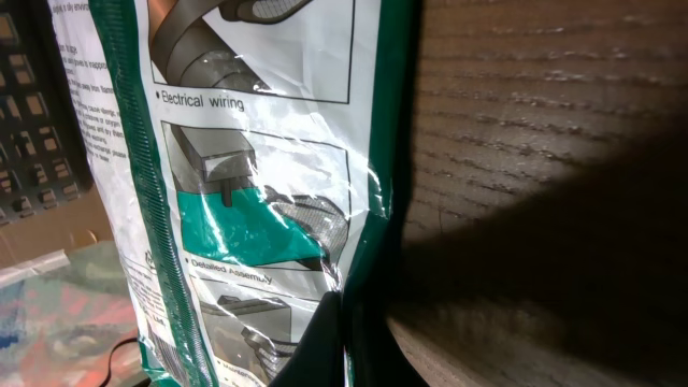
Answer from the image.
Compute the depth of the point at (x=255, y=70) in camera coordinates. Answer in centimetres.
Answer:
The point at (x=255, y=70) sits about 7.8 centimetres away.
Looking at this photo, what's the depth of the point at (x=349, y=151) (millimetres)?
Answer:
It's roughly 75 millimetres from the lens.
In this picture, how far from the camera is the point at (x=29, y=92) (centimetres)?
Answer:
I'd say 35.0 centimetres.
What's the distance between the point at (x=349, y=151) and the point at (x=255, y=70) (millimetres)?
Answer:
The distance is about 28 millimetres.
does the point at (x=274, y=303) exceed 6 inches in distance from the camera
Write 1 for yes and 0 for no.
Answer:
0
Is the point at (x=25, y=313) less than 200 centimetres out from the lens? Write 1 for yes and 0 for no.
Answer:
1
